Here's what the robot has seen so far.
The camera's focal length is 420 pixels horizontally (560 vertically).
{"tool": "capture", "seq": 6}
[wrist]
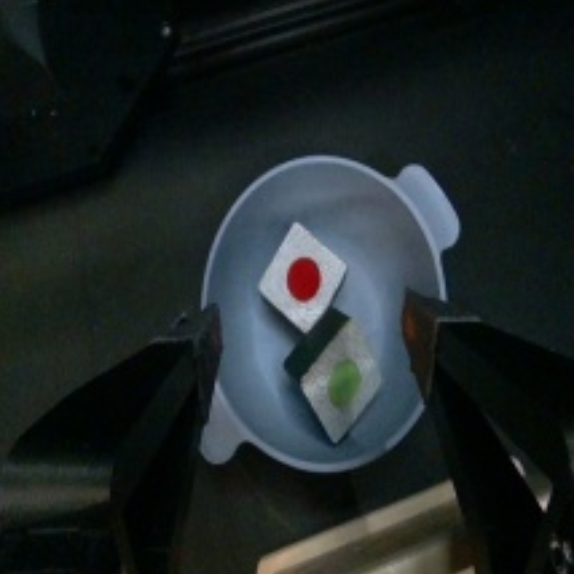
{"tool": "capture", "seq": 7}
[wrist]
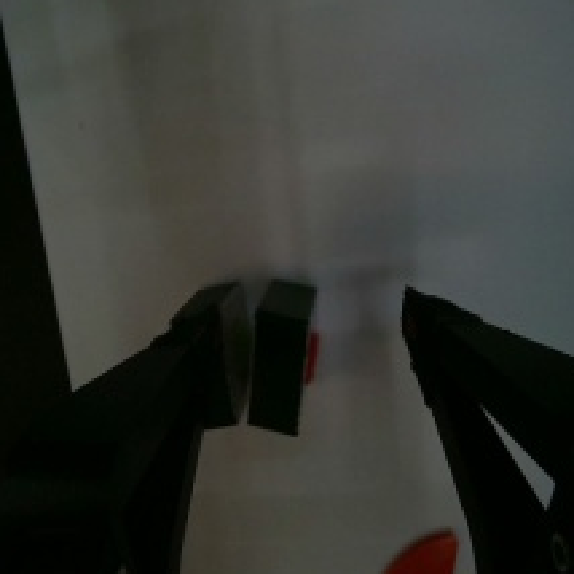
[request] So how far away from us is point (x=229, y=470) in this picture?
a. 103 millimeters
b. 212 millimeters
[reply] b. 212 millimeters
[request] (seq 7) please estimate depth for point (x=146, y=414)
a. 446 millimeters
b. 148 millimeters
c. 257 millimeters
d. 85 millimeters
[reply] d. 85 millimeters
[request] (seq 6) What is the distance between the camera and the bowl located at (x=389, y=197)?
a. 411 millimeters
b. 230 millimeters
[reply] b. 230 millimeters
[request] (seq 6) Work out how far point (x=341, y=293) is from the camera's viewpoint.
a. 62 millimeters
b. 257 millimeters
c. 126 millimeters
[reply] b. 257 millimeters
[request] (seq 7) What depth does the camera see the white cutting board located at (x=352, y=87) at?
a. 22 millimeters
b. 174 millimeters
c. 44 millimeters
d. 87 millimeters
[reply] b. 174 millimeters
